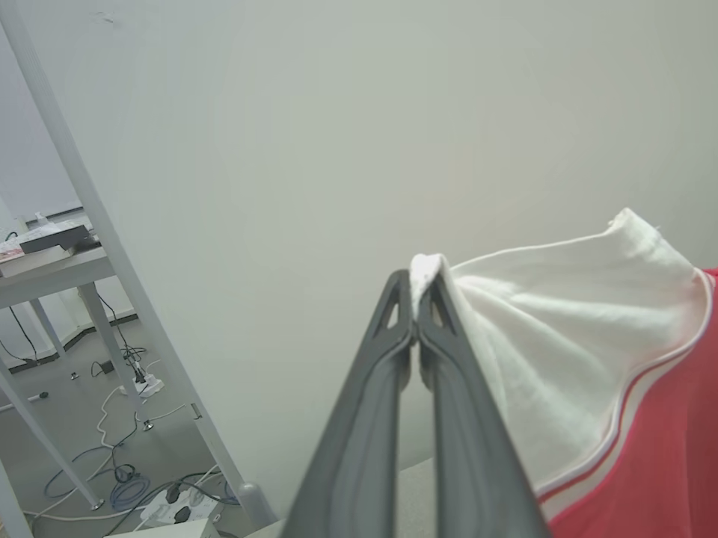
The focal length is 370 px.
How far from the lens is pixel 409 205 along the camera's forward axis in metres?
0.614

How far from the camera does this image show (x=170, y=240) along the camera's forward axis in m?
0.599

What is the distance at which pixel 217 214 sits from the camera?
1.942 ft

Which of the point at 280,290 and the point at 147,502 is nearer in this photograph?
the point at 280,290

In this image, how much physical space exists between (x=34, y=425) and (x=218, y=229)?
3.439 feet

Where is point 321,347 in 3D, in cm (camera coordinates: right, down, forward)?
(-6.7, 14.3, 68.1)

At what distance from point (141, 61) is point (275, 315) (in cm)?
42.3

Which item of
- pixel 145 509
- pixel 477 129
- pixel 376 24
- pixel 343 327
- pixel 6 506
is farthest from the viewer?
pixel 145 509

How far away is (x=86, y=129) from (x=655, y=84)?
93.3 centimetres

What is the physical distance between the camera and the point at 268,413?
71.6 cm

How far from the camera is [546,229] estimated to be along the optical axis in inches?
25.51

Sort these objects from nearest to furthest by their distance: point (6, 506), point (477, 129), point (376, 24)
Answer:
point (376, 24)
point (477, 129)
point (6, 506)

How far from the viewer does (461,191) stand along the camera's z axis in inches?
24.16

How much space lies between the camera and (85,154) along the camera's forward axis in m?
0.548

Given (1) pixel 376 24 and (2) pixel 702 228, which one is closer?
(1) pixel 376 24

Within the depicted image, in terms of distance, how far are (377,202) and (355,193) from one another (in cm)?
3.9

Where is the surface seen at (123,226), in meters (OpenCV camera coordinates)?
(-0.357, -0.066, 0.585)

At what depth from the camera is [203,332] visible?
2.142ft

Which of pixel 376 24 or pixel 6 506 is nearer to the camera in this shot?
pixel 376 24

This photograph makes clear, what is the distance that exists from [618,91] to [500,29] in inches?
9.83

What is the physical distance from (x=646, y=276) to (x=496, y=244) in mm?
533

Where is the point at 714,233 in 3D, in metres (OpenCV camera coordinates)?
(0.768, -0.076, 0.688)

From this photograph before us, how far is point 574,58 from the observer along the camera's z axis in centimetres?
55.9
